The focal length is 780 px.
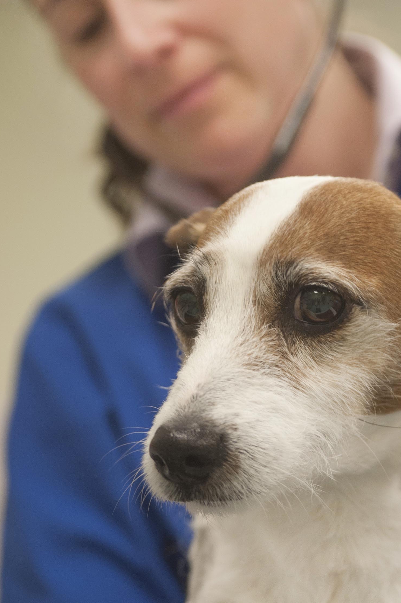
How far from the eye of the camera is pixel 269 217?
0.42 m

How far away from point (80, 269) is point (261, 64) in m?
2.07

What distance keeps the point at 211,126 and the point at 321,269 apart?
1.10ft

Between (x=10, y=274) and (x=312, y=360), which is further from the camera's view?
(x=10, y=274)

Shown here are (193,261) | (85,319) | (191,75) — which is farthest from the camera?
(85,319)

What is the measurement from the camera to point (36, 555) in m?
1.00

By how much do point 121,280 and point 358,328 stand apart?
0.76 m

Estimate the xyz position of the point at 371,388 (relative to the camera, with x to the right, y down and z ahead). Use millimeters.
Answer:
(92, 47, 416)

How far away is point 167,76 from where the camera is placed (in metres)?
0.74

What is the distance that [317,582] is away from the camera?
16.8 inches

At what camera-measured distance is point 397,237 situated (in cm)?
41

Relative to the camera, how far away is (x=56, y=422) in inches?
43.7

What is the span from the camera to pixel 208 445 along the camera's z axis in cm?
37

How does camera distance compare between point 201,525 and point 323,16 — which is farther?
point 323,16

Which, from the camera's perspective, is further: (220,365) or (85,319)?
(85,319)

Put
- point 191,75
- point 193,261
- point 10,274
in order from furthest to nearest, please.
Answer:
point 10,274 > point 191,75 > point 193,261

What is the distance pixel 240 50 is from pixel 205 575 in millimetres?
505

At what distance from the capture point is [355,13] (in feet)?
7.24

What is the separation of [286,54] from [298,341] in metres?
0.47

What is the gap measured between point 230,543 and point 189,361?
123 mm

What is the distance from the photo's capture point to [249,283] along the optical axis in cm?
42

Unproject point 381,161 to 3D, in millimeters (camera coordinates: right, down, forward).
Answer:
(161, -124, 693)

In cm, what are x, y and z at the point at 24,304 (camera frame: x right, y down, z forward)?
(-62, 1, 278)
